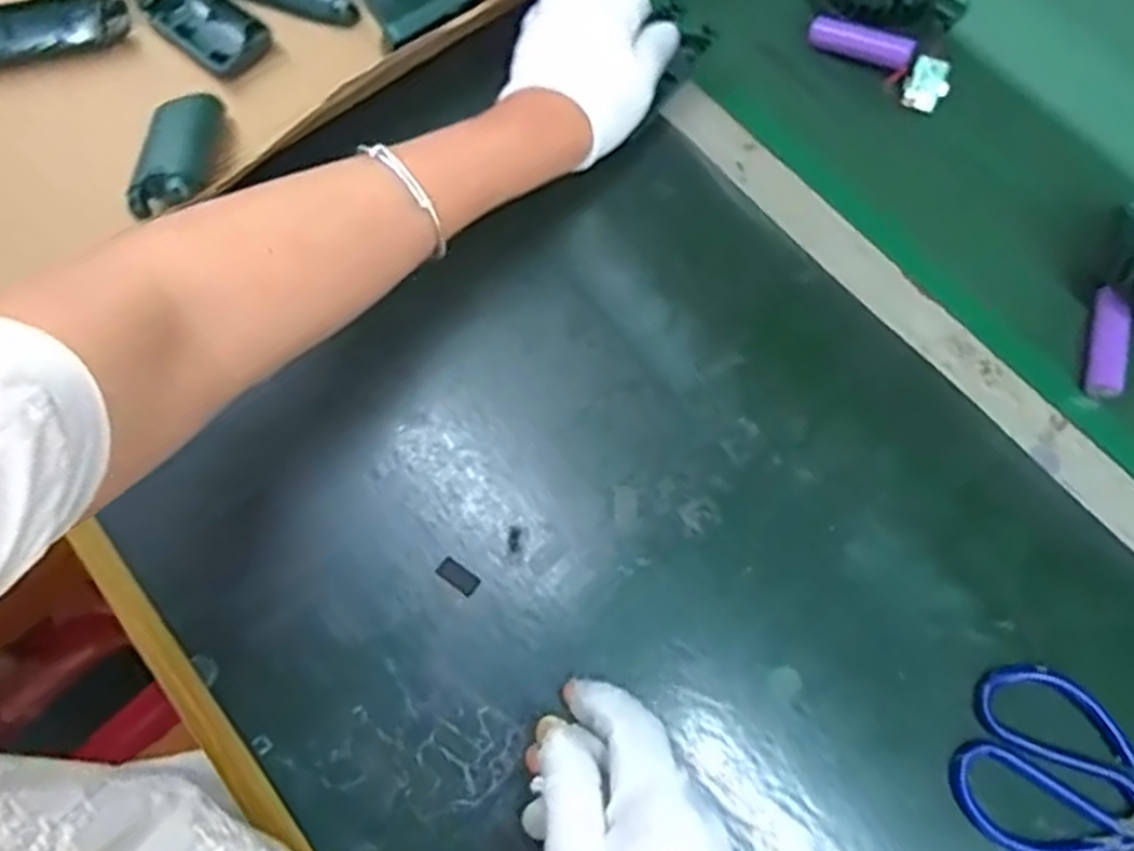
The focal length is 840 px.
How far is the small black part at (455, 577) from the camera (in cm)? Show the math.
Edges: (440, 562), (476, 590)
Physical size ≈ 2.3 cm
Size in the image = √((476 - 440)² + (590 - 562)²) = 46 px
Depth = focal length · physical size / size in the image = 840 · 2.3 / 46 = 42.0 cm
